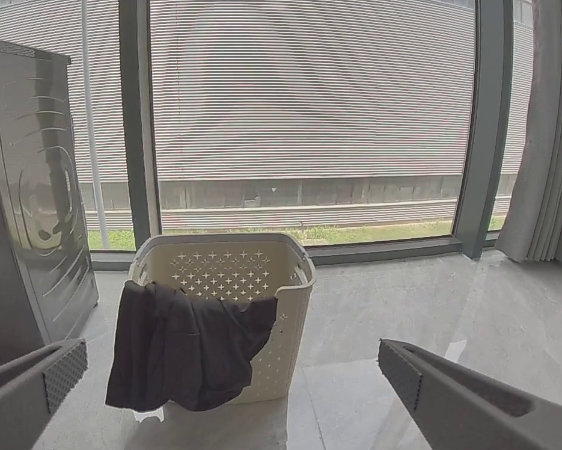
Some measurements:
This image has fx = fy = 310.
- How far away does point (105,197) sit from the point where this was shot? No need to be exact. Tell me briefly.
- Point (105,197) sits 44 in from the camera.
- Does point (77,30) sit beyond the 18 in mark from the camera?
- Yes.
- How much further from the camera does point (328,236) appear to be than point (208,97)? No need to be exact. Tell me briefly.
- Depth-wise, point (328,236) exceeds point (208,97) by 14 in.
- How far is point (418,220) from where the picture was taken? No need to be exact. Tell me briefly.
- The distance from the camera to point (418,220) is 59 in.
